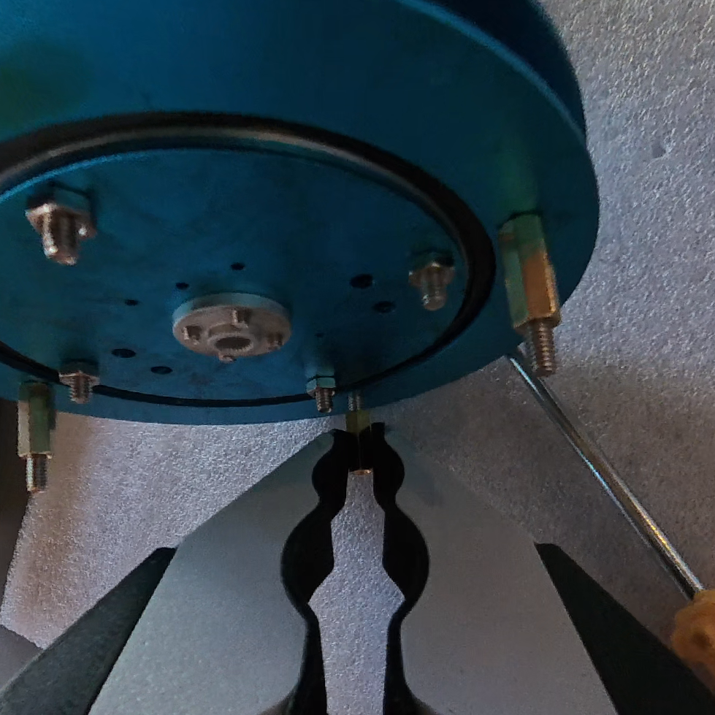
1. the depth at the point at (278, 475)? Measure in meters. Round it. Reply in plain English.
0.11 metres.
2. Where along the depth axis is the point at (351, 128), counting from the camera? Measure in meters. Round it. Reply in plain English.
It's 0.07 metres away.
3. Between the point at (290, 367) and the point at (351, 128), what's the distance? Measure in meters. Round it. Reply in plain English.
0.05 metres
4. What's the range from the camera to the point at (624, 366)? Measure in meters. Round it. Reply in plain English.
About 0.13 metres.
